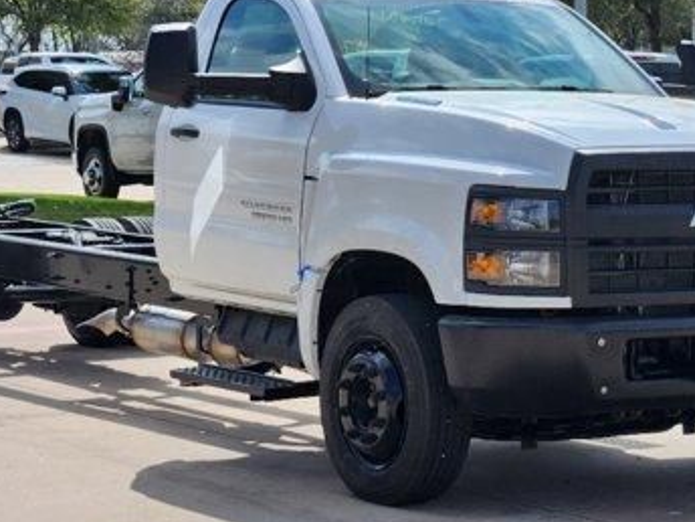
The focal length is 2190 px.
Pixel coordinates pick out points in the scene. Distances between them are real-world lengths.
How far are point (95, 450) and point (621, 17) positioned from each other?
4647cm

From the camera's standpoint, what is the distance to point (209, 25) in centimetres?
1041

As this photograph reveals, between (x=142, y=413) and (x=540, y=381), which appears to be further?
(x=142, y=413)

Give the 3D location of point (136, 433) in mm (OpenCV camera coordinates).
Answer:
(-1030, 843, 10683)

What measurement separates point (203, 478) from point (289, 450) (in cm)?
87

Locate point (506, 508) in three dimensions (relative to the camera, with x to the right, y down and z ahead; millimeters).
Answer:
(640, 999, 8844)

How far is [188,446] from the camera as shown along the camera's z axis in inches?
408

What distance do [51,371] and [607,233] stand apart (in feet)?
17.8

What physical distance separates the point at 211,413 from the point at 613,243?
360 centimetres

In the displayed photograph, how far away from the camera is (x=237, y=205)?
9.79 m

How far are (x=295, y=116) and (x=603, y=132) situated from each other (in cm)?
161

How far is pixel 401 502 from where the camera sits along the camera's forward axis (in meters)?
8.70

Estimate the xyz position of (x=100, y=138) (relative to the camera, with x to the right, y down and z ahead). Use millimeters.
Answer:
(-3278, -1619, 28984)

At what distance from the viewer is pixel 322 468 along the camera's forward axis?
32.0 feet

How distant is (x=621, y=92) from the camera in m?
9.90

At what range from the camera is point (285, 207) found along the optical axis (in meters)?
9.45

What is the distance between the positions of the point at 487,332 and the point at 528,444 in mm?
1010

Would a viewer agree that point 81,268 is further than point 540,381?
Yes

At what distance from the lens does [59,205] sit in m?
24.9

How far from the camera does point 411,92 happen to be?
366 inches
